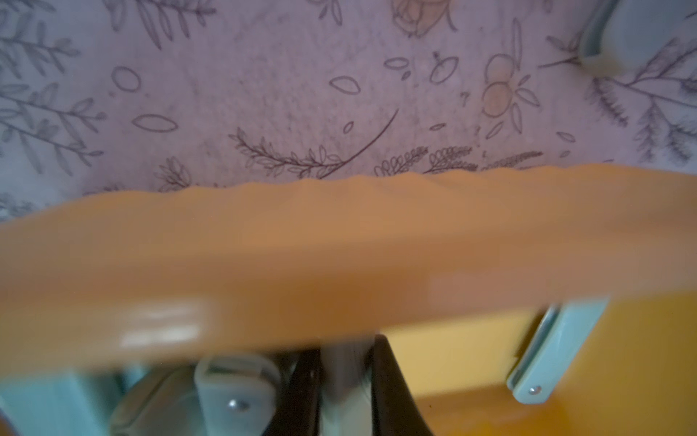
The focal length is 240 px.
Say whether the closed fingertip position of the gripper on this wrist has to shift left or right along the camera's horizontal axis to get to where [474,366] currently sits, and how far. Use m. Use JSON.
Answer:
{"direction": "right", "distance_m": 0.068}

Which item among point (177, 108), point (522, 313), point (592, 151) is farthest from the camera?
point (522, 313)

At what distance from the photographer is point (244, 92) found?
2.82 inches

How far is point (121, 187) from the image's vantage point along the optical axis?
0.077 m

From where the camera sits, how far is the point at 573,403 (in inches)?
4.81

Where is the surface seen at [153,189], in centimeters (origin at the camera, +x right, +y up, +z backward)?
(-6.2, 0.8, -7.8)

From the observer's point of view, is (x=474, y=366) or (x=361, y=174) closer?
(x=361, y=174)

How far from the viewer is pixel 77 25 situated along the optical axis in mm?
62

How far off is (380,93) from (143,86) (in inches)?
2.67

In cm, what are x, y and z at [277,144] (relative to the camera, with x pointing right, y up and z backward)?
(-2.1, 2.2, -7.8)

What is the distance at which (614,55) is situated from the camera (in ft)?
0.237

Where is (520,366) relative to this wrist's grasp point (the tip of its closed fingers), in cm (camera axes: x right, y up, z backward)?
(9.1, -2.2, -3.2)

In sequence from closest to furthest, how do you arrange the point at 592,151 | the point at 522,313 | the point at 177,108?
1. the point at 177,108
2. the point at 592,151
3. the point at 522,313

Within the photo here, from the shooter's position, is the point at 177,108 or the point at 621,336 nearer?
the point at 177,108

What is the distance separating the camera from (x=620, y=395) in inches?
4.17

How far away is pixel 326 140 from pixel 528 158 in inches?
2.96

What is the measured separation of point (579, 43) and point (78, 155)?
0.158 meters

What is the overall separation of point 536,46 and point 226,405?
0.454 ft

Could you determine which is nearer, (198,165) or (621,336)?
(198,165)

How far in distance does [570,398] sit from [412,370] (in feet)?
0.263

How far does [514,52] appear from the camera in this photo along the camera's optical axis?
0.076 meters

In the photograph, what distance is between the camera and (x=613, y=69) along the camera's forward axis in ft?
0.248

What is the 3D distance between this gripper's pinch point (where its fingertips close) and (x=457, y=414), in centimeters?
9.0

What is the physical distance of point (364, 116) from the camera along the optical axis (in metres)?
0.078

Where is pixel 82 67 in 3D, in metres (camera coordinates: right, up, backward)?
(-0.070, 0.037, -0.065)

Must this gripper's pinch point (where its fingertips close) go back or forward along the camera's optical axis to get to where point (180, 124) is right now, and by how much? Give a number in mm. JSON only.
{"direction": "back", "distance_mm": 23}

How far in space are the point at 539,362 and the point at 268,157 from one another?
0.152 m
